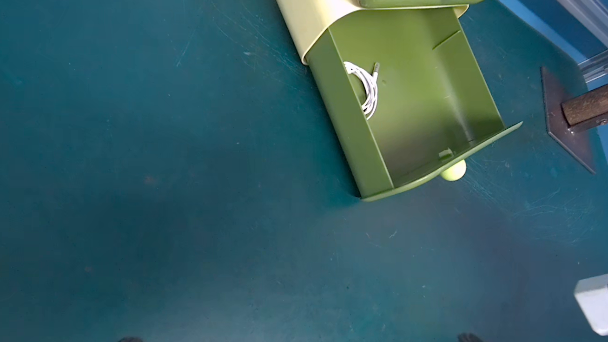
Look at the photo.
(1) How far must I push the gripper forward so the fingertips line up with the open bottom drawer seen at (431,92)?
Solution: About 10.9 inches.
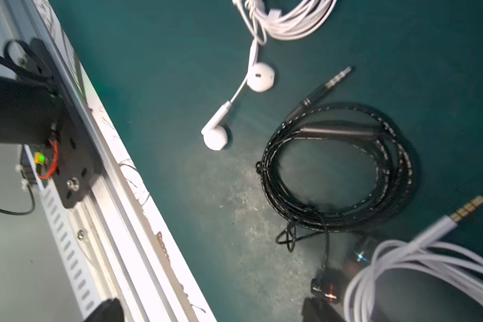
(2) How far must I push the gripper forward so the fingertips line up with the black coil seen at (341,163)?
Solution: About 2.8 inches.
